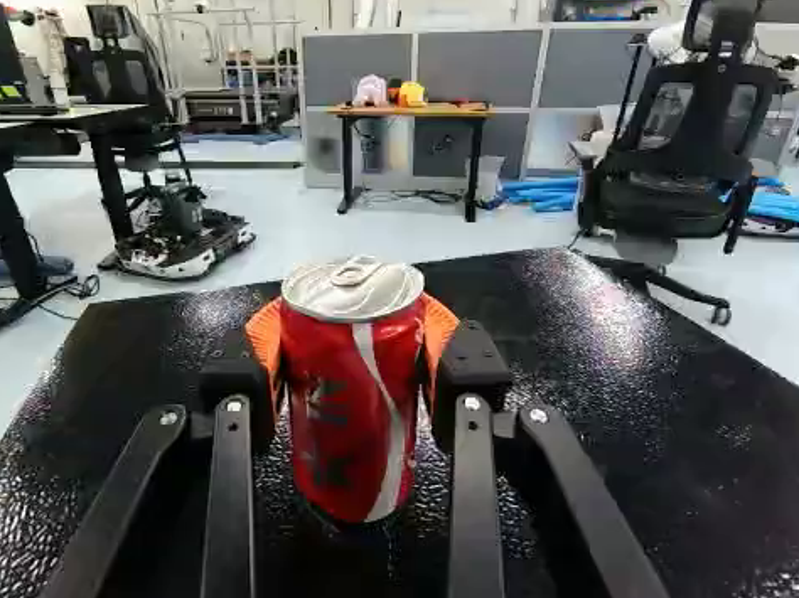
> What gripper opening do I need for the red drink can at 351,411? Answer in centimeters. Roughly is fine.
5
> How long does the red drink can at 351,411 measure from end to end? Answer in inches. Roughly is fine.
4
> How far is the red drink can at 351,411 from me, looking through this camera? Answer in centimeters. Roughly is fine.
15
